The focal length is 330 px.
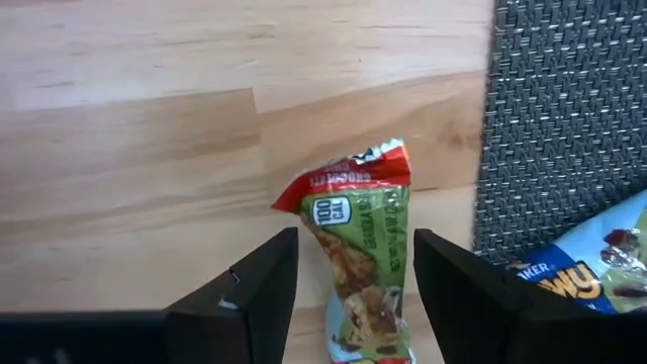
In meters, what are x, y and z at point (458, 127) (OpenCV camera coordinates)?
(0.043, -0.019, 0.107)

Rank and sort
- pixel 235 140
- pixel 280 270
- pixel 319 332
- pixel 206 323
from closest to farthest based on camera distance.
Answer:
pixel 206 323, pixel 280 270, pixel 235 140, pixel 319 332

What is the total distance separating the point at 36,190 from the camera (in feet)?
0.33

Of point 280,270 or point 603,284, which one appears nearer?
point 280,270

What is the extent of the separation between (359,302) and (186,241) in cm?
6.2

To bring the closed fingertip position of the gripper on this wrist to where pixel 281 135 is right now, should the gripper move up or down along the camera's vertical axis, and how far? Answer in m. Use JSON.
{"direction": "up", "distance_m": 0.034}

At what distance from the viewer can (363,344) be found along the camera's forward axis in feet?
0.33

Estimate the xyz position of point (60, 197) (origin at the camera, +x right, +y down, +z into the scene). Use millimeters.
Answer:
(-85, 4, 103)

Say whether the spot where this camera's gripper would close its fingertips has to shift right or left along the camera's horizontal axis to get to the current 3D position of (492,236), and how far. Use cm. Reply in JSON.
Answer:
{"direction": "right", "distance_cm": 5.4}

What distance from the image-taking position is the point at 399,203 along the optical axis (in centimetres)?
8.5

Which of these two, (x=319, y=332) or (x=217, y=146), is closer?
(x=217, y=146)

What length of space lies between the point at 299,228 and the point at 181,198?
0.130 feet

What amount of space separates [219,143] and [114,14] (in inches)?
1.65

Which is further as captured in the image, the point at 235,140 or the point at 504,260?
the point at 504,260

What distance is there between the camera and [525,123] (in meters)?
0.11

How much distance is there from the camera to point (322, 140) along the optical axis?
10.2 centimetres

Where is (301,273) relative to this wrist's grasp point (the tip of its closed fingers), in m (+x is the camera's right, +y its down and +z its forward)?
(-0.019, 0.013, 0.008)

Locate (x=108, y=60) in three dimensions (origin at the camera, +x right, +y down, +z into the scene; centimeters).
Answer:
(-5.9, -3.4, 8.8)

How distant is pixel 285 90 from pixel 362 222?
4.4 cm

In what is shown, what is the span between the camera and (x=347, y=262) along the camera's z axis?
0.09 m

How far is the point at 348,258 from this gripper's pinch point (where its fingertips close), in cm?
2.1

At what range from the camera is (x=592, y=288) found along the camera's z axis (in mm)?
107

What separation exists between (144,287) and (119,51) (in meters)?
0.08

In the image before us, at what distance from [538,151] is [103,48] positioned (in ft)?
0.45

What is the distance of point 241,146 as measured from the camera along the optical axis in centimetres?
10.1

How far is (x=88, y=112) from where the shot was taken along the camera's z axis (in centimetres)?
9.4

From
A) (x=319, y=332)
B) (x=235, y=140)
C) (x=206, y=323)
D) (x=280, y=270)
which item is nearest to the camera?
(x=206, y=323)
